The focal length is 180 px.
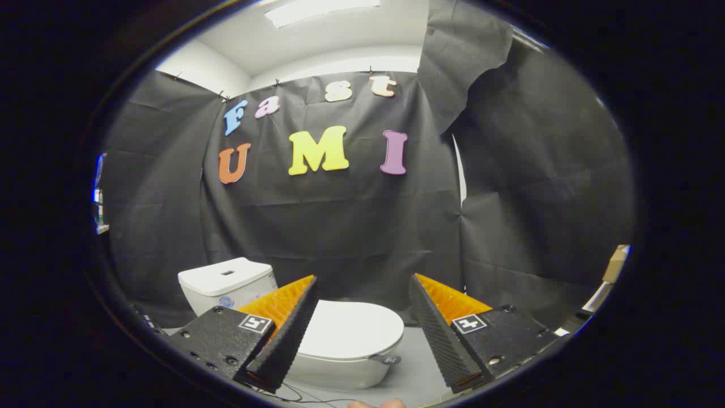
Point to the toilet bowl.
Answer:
(340, 371)

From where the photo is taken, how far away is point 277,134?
40.24 inches

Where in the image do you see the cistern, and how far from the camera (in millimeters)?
(227, 283), 374 millimeters

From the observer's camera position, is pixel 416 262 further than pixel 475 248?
Yes

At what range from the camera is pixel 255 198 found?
40.82 inches

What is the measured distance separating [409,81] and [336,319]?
1.649 metres

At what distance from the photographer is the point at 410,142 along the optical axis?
3.400 feet

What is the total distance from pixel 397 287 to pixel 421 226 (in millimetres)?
457

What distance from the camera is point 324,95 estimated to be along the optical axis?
1.031 meters

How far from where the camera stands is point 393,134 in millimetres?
1032

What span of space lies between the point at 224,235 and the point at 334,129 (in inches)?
45.91

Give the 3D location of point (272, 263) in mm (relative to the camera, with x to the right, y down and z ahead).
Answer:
(-643, 438, 1052)

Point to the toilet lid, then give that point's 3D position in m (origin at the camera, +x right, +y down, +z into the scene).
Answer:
(354,328), at (-0.040, 0.413, 0.421)

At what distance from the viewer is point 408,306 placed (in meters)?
0.979

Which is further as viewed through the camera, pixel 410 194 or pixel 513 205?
pixel 410 194

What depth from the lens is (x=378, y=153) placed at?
103.9cm

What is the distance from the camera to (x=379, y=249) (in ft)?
3.446

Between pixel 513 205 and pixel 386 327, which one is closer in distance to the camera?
pixel 386 327

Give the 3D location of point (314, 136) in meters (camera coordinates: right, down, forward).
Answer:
(-0.336, -0.504, 1.032)

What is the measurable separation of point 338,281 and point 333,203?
56.3 centimetres
